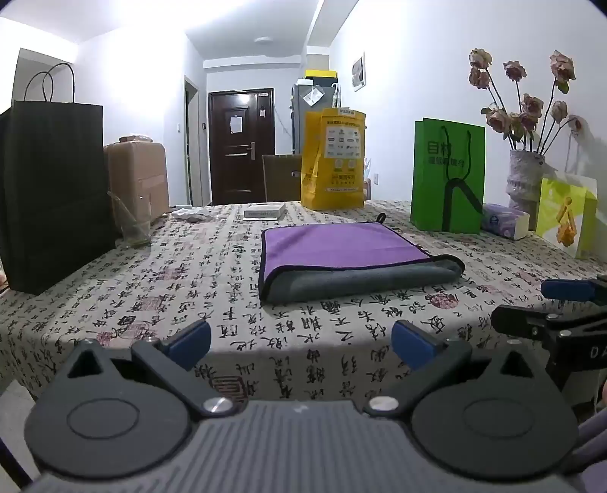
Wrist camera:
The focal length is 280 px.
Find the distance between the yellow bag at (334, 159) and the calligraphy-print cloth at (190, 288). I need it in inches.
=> Looks like 22.6 in.
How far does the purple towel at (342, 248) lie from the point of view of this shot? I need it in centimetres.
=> Roughly 50.0 cm from the viewpoint.
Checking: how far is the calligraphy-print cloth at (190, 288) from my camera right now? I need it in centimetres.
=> Depth: 36.6 cm.
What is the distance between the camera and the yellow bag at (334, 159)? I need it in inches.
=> About 30.6 in.
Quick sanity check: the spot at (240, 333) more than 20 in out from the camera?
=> no
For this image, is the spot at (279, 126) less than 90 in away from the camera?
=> no
